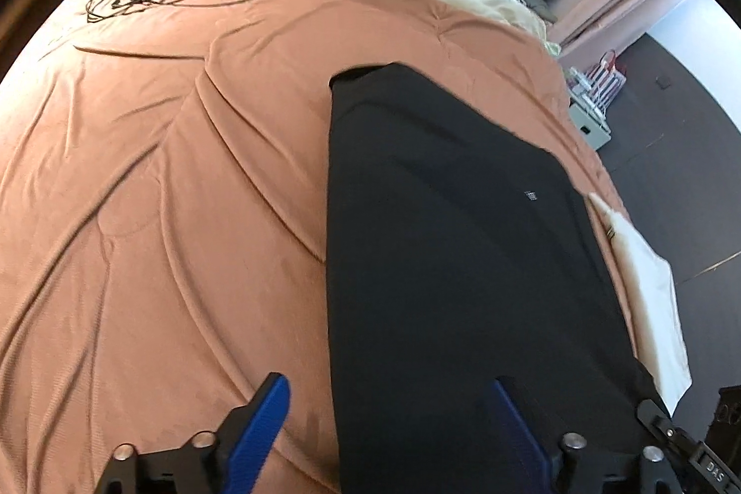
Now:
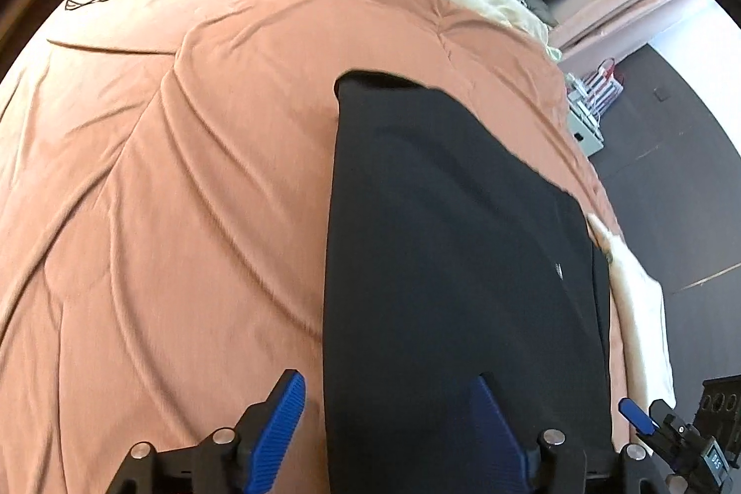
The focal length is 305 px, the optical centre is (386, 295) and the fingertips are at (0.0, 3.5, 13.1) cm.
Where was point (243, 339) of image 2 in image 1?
[272, 268]
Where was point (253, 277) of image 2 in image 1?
[280, 221]
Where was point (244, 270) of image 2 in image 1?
[273, 216]
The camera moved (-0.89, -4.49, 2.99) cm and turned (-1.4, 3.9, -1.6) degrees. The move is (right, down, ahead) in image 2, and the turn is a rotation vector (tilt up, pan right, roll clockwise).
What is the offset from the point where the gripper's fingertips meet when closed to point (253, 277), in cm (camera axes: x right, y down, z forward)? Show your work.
Match in image 1: (280, 221)
Lens distortion: small
With the camera's turn undone = (280, 221) rotated by (1.4, -3.9, 1.6) degrees = (258, 208)
Disparity in y = 208 - 277 = -69 px
Pixels from centre = 208 - 295 = -87 px
Depth = (focal length * move down - pixels from centre * move ahead) / disparity = (305 * (-4.49) - (-87) * 2.99) / (-69) = (-1369.45 - (-260.13)) / (-69) = -1109.32 / (-69) = 16.1 cm
Right of the camera ≈ -7.5 cm
Down from the camera ≈ -1.0 cm
From the fingertips = (right, down, depth) - fingertips = (-7.5, -1.0, 16.1) - (0.0, 3.5, 13.1) = (-7.5, -4.5, 3.0) cm
Between the fingers? no
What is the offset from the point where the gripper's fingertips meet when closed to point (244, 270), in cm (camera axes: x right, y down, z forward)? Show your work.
Match in image 1: (273, 216)
Lens distortion: too large to triangulate
Depth ≈ 15.1 cm
Right of the camera ≈ -7.6 cm
Down from the camera ≈ -1.4 cm
From the fingertips = (right, down, depth) - fingertips = (-7.6, -1.4, 15.1) - (0.0, 3.5, 13.1) = (-7.6, -4.9, 2.0) cm
Between the fingers? no
